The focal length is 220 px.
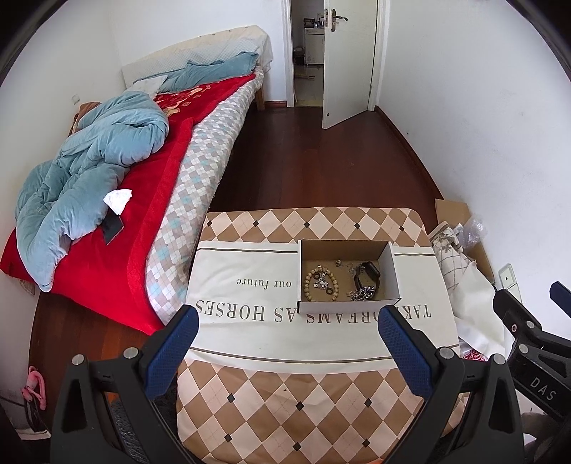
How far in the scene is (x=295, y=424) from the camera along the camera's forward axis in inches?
10.88

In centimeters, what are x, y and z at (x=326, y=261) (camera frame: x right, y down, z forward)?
(8.3, 4.0, 45.6)

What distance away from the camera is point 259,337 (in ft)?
1.220

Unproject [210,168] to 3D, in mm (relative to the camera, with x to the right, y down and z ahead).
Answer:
(-256, -245, 671)

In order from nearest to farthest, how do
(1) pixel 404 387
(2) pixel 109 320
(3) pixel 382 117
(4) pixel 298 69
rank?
(1) pixel 404 387 → (2) pixel 109 320 → (3) pixel 382 117 → (4) pixel 298 69

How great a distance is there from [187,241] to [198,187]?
0.186 meters

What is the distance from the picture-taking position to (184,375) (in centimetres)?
32.4

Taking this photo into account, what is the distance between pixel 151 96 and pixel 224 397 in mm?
2150

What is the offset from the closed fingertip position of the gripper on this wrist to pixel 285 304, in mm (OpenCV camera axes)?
(-3, 85, 276)

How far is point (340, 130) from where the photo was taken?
1649mm

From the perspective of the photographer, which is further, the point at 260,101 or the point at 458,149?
the point at 260,101

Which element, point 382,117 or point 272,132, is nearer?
point 272,132

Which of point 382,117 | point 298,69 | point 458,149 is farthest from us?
point 298,69

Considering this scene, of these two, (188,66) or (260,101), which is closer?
(188,66)

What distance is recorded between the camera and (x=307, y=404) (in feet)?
0.977

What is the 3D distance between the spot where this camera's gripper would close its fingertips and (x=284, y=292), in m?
0.297

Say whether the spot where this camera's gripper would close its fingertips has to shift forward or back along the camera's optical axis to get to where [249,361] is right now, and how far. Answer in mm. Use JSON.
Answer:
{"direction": "forward", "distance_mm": 215}

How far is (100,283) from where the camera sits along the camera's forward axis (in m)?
0.414

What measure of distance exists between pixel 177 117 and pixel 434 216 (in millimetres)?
1555

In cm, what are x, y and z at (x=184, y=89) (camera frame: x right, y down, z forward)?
(-83.6, -123.9, 131.7)

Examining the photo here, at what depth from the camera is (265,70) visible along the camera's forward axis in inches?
62.12

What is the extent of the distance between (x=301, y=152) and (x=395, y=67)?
1232mm

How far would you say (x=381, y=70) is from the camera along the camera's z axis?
152.6 centimetres

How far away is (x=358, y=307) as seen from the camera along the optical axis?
35.7cm

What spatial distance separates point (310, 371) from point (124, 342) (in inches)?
36.73

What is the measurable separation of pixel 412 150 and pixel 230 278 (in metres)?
1.621

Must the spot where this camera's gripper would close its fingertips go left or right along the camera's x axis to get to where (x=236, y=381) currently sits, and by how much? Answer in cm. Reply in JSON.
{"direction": "left", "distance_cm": 8.9}
